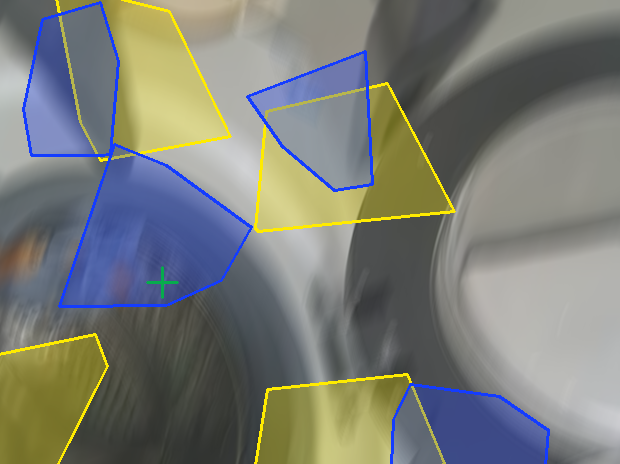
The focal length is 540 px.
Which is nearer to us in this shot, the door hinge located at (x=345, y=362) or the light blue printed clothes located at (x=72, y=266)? The light blue printed clothes.
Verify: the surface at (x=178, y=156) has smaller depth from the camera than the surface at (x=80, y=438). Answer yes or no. Yes.
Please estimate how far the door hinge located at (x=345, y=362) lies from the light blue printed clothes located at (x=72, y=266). 10.9 in.
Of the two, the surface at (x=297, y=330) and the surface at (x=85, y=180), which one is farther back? The surface at (x=297, y=330).
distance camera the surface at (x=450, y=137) 21.4 in.
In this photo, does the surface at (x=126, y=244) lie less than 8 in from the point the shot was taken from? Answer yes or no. No.
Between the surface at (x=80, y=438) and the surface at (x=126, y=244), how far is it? 13.7 in.
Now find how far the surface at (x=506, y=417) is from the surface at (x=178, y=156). 14.4 in.
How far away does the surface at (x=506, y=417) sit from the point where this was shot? 18.3 in.
